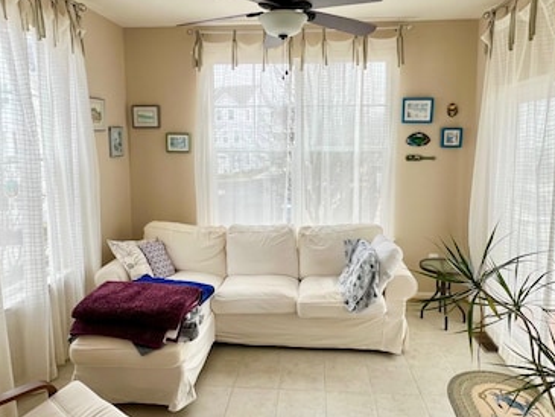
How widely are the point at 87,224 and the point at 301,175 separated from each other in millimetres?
1854

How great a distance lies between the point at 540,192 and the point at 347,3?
1617 millimetres

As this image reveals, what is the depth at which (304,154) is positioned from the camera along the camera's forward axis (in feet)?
12.1

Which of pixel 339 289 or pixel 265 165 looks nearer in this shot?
pixel 339 289

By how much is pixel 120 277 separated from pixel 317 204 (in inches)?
70.6

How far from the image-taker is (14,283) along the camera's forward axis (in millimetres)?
2441

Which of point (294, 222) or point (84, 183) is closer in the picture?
point (84, 183)

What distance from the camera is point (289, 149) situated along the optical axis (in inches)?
147

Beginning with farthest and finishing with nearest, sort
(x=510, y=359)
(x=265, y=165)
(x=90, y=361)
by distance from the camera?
(x=265, y=165), (x=510, y=359), (x=90, y=361)

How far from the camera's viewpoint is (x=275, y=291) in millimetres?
3155

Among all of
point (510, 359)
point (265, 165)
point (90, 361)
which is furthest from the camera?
point (265, 165)

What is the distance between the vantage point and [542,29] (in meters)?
2.32

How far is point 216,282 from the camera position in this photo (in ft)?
11.1

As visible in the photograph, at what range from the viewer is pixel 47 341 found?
2658 millimetres

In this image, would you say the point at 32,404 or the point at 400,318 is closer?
the point at 32,404

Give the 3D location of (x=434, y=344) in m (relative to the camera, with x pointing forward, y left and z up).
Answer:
(3.25, -1.25, -1.06)

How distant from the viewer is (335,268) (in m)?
3.53

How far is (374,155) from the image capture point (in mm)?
3686

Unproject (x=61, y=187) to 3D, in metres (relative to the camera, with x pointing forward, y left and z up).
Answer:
(2.78, 1.49, 0.16)

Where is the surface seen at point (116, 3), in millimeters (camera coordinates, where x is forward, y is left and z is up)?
(3030, 1269, 1628)

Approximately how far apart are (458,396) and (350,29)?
2397 millimetres

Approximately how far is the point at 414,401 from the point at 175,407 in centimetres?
146

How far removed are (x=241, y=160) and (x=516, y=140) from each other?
2304 millimetres
